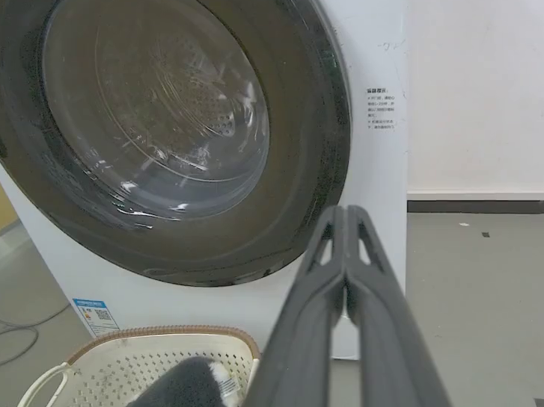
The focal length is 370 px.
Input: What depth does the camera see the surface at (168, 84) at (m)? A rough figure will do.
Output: 0.51
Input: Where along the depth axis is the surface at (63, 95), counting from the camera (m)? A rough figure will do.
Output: 0.54
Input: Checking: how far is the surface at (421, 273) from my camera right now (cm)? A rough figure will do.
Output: 82
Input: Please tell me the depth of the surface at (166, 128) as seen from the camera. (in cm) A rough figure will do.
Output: 55
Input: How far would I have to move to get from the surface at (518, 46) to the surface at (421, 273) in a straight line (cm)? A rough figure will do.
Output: 57
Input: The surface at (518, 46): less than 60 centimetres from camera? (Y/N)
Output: N
